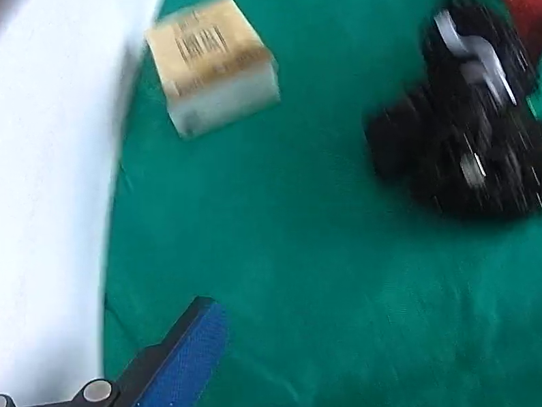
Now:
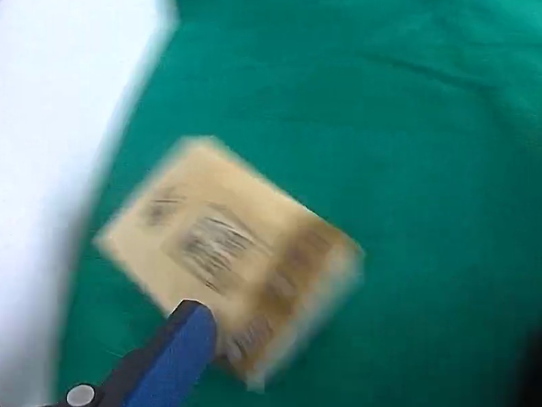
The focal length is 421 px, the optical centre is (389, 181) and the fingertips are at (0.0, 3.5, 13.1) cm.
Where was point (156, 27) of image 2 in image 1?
out of view
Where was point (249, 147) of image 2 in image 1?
[247, 0]
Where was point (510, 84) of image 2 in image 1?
out of view
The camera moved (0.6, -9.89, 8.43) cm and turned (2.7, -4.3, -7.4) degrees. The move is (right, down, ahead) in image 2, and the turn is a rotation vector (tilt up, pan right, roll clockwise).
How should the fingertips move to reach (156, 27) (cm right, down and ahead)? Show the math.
Match in image 1: out of view, so can't triangulate
Depth ≈ 22.2 cm
Right of the camera ≈ -14.7 cm
Down from the camera ≈ -9.7 cm
Offset = (right, down, depth) - fingertips = (-14.7, -9.7, 22.2) - (0.0, 3.5, 13.1) = (-14.7, -13.2, 9.1) cm
Between the fingers? no
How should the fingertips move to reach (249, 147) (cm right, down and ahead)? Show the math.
Match in image 1: (247, 0)
Lens distortion: too large to triangulate
Depth ≈ 17.3 cm
Right of the camera ≈ -6.0 cm
Down from the camera ≈ -1.5 cm
Offset = (right, down, depth) - fingertips = (-6.0, -1.5, 17.3) - (0.0, 3.5, 13.1) = (-6.0, -5.0, 4.2) cm
Between the fingers? no
